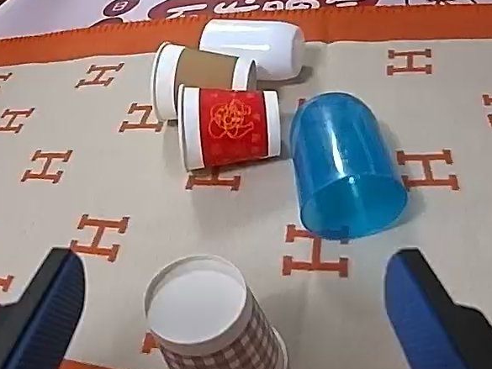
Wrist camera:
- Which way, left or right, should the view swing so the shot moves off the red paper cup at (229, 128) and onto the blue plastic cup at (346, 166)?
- right
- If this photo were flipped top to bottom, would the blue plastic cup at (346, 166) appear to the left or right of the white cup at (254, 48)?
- right
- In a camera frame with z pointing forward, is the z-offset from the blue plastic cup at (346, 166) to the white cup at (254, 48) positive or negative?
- positive
